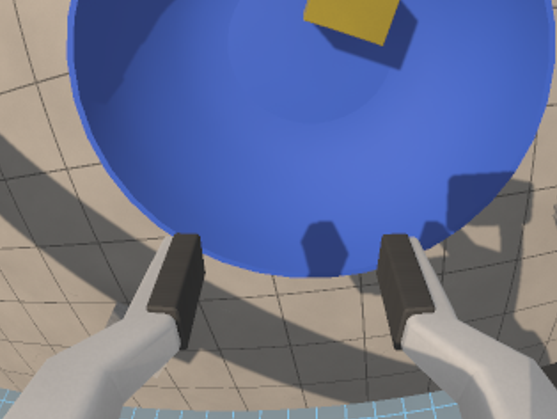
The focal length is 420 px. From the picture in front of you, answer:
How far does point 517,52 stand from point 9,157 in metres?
0.274

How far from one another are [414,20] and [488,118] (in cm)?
5.4

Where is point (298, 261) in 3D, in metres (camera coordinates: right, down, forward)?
(0.009, 0.023, 0.186)

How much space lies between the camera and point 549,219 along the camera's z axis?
224 millimetres

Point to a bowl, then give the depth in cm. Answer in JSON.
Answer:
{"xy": [291, 94], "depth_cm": 18.8}

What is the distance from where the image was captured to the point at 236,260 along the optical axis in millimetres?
181

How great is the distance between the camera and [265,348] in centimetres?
29.4

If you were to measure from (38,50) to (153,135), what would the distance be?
0.087m

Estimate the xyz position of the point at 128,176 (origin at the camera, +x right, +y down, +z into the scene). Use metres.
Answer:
(-0.062, -0.013, 0.165)

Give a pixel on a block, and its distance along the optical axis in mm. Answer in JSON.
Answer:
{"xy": [352, 2], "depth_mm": 138}

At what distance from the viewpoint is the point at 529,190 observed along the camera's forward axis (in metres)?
0.214

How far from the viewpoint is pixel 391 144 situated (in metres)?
0.190

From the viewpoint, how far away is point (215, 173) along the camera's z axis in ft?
0.630

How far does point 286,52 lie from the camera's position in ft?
0.580

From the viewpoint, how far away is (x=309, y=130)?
0.196 metres
